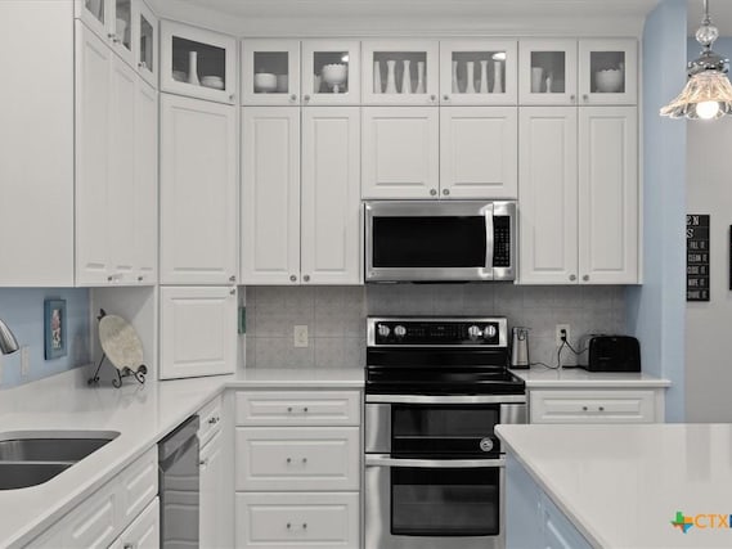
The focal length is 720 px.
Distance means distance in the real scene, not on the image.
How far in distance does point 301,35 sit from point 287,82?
0.25 metres

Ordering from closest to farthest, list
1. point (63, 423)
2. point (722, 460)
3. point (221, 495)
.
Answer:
point (722, 460) → point (63, 423) → point (221, 495)

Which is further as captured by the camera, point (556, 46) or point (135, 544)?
point (556, 46)

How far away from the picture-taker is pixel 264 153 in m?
3.66

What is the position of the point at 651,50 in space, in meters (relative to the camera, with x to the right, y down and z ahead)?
(1.42, -1.11, 3.57)

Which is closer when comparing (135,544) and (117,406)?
(135,544)

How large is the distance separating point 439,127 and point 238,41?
3.64ft

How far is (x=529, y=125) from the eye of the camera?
3.66m

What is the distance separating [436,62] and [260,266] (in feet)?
4.54

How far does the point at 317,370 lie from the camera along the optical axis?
3786mm

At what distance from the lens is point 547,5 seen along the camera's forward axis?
3.49 meters

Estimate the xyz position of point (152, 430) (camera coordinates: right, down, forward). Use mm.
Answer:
(-665, 484, 2237)

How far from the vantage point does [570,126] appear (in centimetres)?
367

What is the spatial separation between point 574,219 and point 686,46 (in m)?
1.01

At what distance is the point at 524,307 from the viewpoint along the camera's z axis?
398 centimetres

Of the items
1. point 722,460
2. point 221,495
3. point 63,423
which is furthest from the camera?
point 221,495

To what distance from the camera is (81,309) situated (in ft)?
10.5

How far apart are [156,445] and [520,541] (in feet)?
3.72

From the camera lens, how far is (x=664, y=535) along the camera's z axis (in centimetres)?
125

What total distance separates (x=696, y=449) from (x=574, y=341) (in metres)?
2.14

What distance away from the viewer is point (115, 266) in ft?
9.05

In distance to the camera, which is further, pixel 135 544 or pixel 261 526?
pixel 261 526

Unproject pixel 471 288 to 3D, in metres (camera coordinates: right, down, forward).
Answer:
(0.58, 0.08, 3.98)
